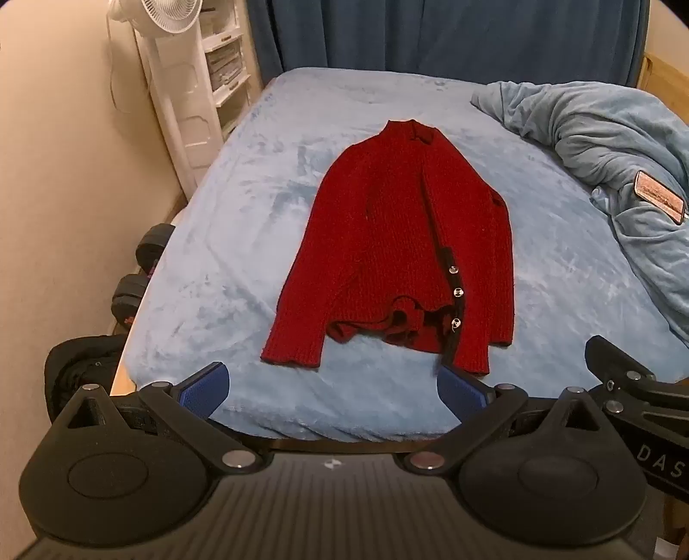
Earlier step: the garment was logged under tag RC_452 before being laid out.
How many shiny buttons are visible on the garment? three
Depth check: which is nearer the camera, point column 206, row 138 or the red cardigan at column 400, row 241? the red cardigan at column 400, row 241
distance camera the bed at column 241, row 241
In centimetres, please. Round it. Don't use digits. fifty-two centimetres
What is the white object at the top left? a fan
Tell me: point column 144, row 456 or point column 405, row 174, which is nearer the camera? point column 144, row 456
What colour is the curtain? dark blue
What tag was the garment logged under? RC_452
